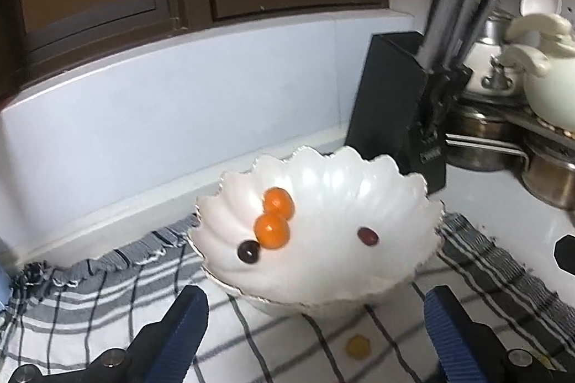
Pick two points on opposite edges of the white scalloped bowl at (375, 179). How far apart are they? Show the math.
True size ≈ 26.9 cm
Edges: (186, 233), (439, 233)
Apparent size = 439 - 186 = 253 px
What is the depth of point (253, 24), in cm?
45.2
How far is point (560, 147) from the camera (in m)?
0.395
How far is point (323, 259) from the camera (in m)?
0.393
